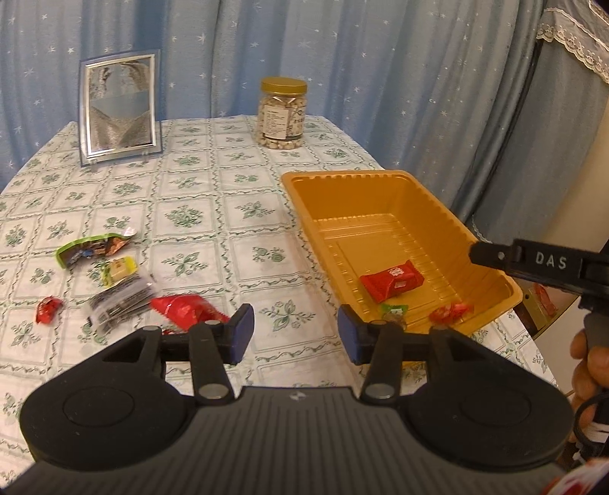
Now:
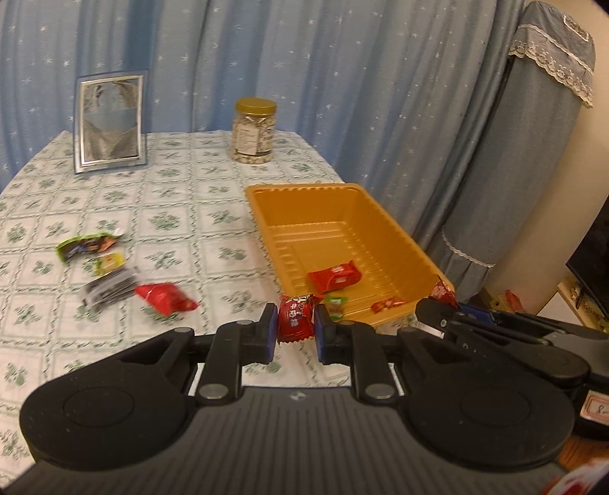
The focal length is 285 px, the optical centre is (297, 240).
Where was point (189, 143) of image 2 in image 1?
[209, 129]
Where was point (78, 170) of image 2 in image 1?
[85, 161]
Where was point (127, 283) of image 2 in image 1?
[141, 296]
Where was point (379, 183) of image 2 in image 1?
[408, 171]
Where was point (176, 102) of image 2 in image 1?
[193, 86]
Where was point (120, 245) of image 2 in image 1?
[132, 246]
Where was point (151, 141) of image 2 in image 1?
[166, 128]
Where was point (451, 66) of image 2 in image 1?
[480, 50]
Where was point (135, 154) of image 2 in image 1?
[149, 142]
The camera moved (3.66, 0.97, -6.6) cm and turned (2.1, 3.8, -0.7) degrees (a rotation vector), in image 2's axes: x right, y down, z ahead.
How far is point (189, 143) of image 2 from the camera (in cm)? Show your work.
Same point in image 1: (209, 129)
Lens distortion: too large to triangulate
Depth by eye ≈ 68.5 cm
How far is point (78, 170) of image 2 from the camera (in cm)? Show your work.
Same point in image 1: (85, 161)
Lens distortion: too large to triangulate
Depth by eye ≈ 46.3 cm
